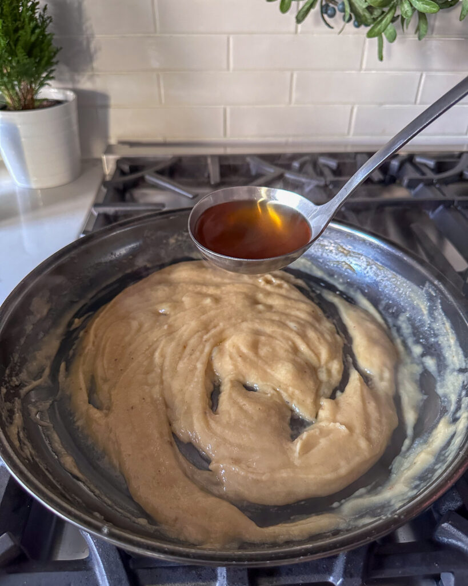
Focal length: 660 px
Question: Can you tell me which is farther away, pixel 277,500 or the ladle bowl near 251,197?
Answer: The ladle bowl near 251,197.

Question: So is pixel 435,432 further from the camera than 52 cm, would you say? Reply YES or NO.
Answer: NO.

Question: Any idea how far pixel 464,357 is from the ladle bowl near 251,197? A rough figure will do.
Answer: 17 cm.

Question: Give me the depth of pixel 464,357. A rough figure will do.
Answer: 39 cm.

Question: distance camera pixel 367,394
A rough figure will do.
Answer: 39 cm.

